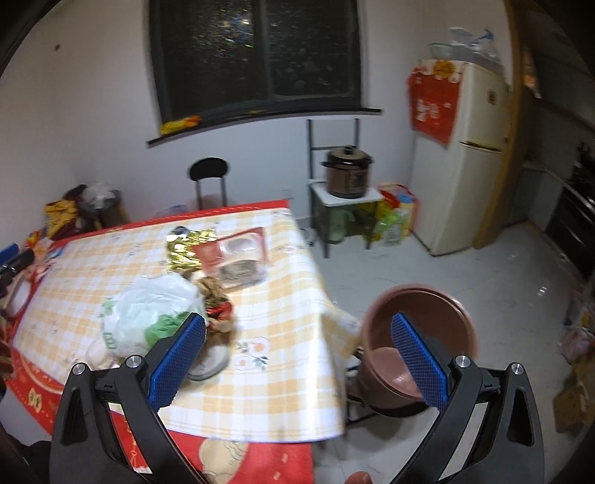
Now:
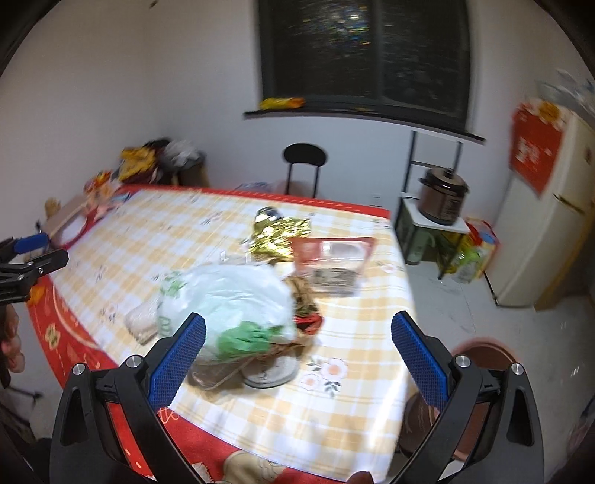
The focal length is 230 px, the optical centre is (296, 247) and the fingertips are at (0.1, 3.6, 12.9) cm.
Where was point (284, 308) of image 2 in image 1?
[191, 301]
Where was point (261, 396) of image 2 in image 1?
[207, 386]
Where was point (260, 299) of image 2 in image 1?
[169, 297]
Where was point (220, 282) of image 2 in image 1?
[139, 292]
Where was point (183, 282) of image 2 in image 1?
[113, 301]
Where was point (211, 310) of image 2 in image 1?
[135, 315]
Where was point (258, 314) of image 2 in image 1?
[167, 308]
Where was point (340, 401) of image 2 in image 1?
[271, 372]
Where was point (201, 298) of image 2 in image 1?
[128, 308]
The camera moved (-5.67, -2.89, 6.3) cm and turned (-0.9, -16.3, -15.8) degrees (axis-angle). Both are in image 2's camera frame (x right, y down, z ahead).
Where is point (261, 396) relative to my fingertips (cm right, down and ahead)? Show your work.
Same point in image 1: (207, 386)
Lens distortion: too large to triangulate
Depth by eye ≈ 27.1 cm
Right of the camera ≈ -4.8 cm
Down from the camera ≈ 20.9 cm
Offset = (right, down, depth) - fingertips = (-4.8, 20.9, 27.1) - (0.1, 3.6, 12.9) = (-4.9, 17.3, 14.2) cm
Between the fingers? no
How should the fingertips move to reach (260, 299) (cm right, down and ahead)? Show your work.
Same point in image 1: (169, 297)
Lens distortion: large, but it mostly cancels out here
With the camera's turn undone = (169, 297) rotated by (0.9, 16.3, 15.8) degrees = (237, 264)
Parallax in y = 264 - 299 = -35 px
Pixels from centre = 264 - 247 = 17 px
Depth = (focal length · move down - pixels from centre · move ahead) / parallax = (230 · (-2.89) - 17 · 6.3) / (-35) = (-664.7 - 107.1) / (-35) = -771.8 / (-35) = 22.1 cm
Right of the camera = (x - centre x) · depth / focal length = (260 - 296) · 22.1 / 230 = -3.5 cm
Down from the camera = (y - centre y) · depth / focal length = (299 - 247) · 22.1 / 230 = 5.0 cm
Offset = (right, down, depth) - fingertips = (-3.5, 5.0, 22.1) - (0.1, 3.6, 12.9) = (-3.6, 1.4, 9.2) cm
Between the fingers? no
